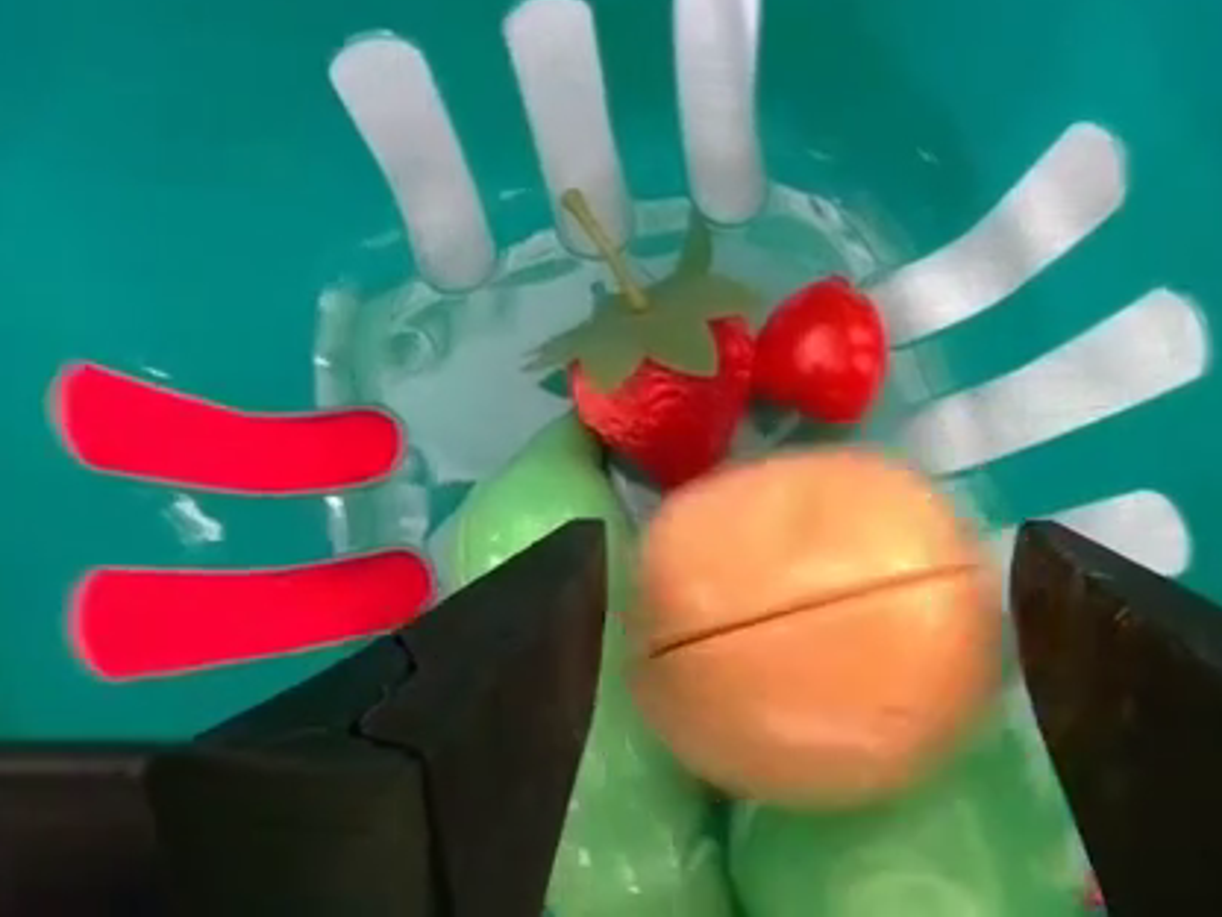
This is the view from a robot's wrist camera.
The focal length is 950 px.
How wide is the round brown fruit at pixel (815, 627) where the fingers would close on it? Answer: The round brown fruit at pixel (815, 627): about 0.042 m.
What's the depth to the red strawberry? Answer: The depth is 0.146 m.
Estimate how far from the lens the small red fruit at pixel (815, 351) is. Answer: 0.161 m from the camera.
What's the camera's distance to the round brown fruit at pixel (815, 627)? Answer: The depth is 0.105 m.
